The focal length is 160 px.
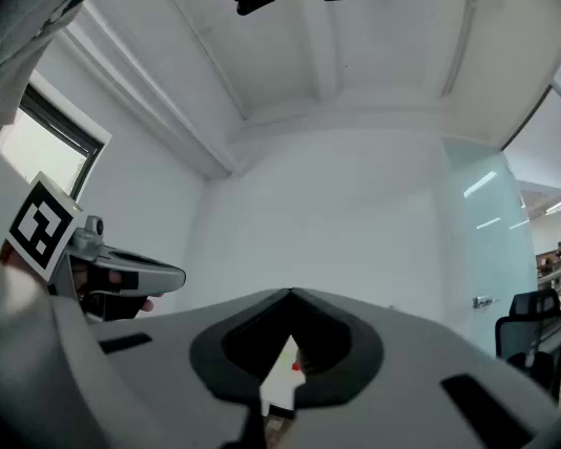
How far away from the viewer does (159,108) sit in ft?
2.587

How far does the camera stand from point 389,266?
88.6 centimetres

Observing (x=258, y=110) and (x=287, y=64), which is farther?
(x=258, y=110)

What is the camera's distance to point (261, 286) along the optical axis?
3.788 ft

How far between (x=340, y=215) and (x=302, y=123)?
1156 millimetres

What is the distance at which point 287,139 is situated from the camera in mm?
1481

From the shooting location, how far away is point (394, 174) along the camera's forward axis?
3.332 ft

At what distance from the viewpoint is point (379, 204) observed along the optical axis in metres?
1.008

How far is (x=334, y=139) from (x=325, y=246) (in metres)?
0.988

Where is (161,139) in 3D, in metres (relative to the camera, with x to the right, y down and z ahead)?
(-1.045, -0.712, 1.084)

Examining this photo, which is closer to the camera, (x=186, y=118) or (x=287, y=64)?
(x=186, y=118)

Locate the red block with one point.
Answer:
(294, 367)

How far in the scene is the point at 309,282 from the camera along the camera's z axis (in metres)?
1.045

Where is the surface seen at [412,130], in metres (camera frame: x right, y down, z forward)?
(1.218, -0.856, 1.034)

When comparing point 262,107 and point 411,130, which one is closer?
point 411,130

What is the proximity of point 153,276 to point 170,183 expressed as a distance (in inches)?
59.49

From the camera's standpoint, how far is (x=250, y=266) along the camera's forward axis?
4.029ft

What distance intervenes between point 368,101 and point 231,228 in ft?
6.777
